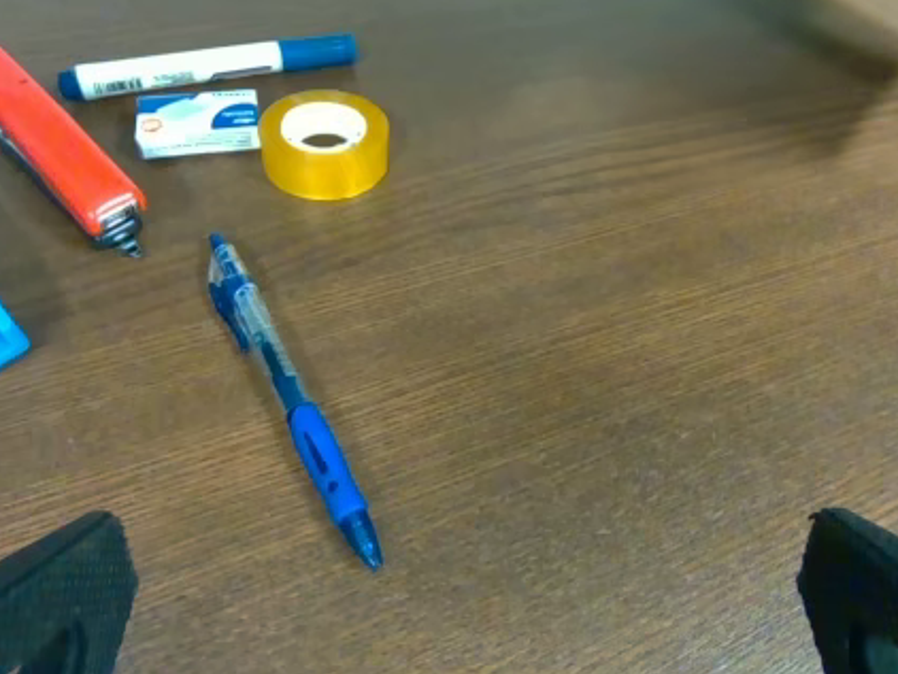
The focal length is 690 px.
Q: I need the width of the yellow tape roll.
A: 2.0 in
Q: Which is closest to the camera between the yellow tape roll and the blue pen at column 235, row 296?
A: The blue pen
Q: What's the camera depth reading for the blue cap at column 311, row 52?
A: 13.6 in
